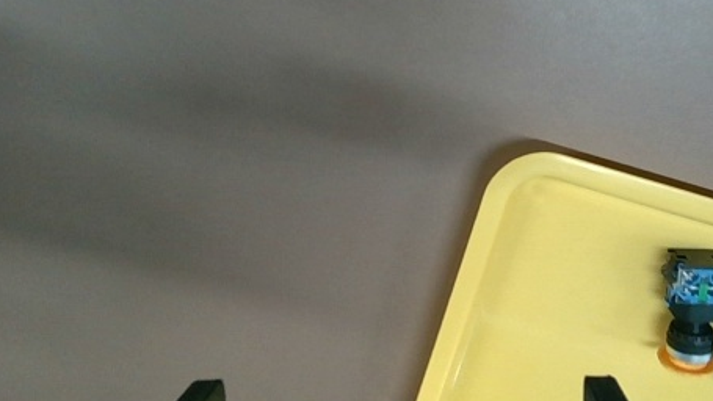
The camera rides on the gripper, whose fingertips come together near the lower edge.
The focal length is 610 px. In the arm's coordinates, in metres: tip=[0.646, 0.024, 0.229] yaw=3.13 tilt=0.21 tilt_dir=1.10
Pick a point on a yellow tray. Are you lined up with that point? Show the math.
Yellow tray: pixel (558, 293)
Spot straight below the gripper: (458, 153)
Error right in the image ≈ 0.066 m
Error up in the image ≈ -0.099 m
Image right, in the arm's axes = (cos(yaw), sin(yaw)) = (cos(3.13), sin(3.13)) = (-1.000, 0.012)
Image up, in the arm's axes = (-sin(yaw), cos(yaw)) = (-0.012, -1.000)
Move = error right * image right + error up * image up = 0.066 * (-1.000, 0.012) + (-0.099) * (-0.012, -1.000) = (-0.065, 0.100) m
New position = tip + move = (0.646, 0.024) + (-0.065, 0.100) = (0.581, 0.124) m
Length of the move = sqrt((-0.065)^2 + 0.100^2) = 0.119 m
Lined up (within 0.02 m)? 0.119 >= 0.02, so no
